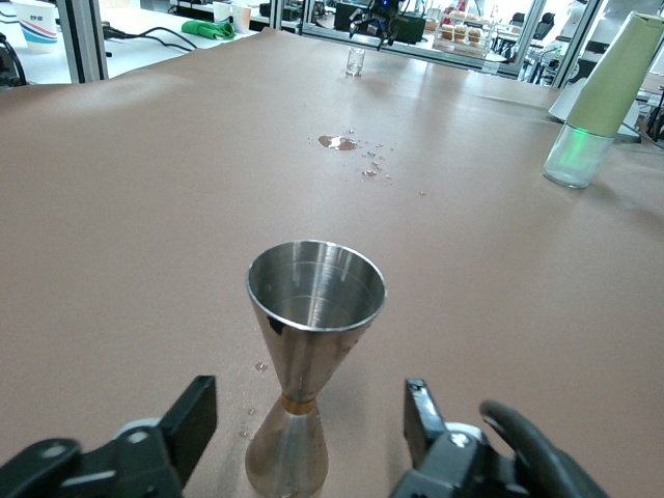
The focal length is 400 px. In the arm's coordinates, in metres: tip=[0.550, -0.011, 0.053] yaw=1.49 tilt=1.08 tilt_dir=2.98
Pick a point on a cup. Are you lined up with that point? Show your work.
Cup: at (309, 352)
Spot straight below the gripper: (308, 413)
Gap right in the picture: about -0.005 m
Gap up in the picture: about -0.017 m (measured parallel to the ground, though from here the point appears above the landing spot)
Picture right, in the arm's axes = (cos(yaw), sin(yaw)) = (cos(1.49), sin(1.49)) = (0.081, 0.997)
Picture up, in the arm's axes = (-sin(yaw), cos(yaw)) = (-0.997, 0.081)
Move = gap right * picture right + gap up * picture up = -0.005 * (0.081, 0.997) + (-0.017) * (-0.997, 0.081) = (0.017, -0.006) m
Target = tip + move = (0.550, -0.011) + (0.017, -0.006) = (0.567, -0.017) m
Distance to move = sqrt(0.017^2 + (-0.006)^2) = 0.018 m
Lined up (within 0.02 m)? 0.018 < 0.02, so yes
